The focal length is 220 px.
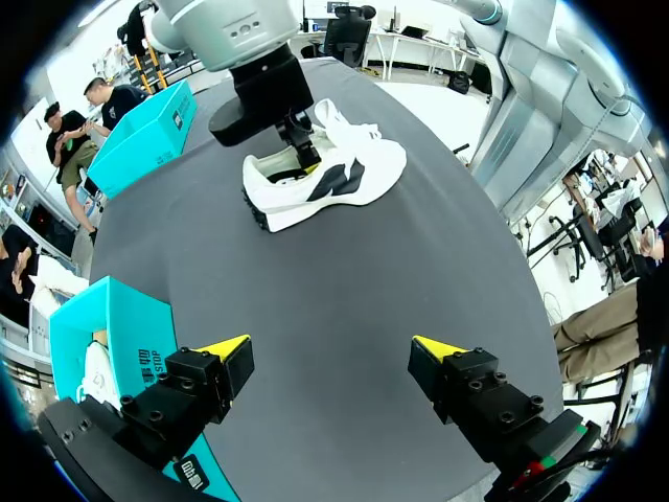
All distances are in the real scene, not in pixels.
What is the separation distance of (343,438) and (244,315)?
0.222 m

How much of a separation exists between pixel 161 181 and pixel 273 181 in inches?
13.74

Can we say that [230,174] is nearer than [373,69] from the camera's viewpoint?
Yes

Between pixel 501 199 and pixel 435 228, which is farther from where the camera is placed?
pixel 501 199

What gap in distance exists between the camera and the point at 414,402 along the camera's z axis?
23.9 cm

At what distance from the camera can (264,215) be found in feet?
1.038

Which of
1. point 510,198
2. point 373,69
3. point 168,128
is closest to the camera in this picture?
point 168,128

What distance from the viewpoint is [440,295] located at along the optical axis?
0.992ft

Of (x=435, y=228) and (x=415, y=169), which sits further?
(x=415, y=169)

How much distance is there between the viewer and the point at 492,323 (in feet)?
0.921

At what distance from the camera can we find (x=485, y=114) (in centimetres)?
207.4

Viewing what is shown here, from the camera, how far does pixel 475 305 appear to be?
11.57 inches

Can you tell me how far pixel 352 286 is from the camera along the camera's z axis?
309mm

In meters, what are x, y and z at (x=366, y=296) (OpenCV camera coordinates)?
(0.047, 0.056, 0.302)

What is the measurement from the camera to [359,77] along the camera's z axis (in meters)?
0.632

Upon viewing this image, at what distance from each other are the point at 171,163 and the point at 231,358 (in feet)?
1.939

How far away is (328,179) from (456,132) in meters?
2.203

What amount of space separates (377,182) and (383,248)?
11.2cm

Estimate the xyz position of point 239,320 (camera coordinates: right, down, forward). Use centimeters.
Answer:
(-13.1, 9.1, 28.4)

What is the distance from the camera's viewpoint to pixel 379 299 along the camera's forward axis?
300 mm

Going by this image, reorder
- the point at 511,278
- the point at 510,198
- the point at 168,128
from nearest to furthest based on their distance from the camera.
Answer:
the point at 511,278
the point at 168,128
the point at 510,198

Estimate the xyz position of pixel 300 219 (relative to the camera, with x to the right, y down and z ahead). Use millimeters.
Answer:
(-50, -59, 342)

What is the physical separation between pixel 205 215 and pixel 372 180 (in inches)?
12.05
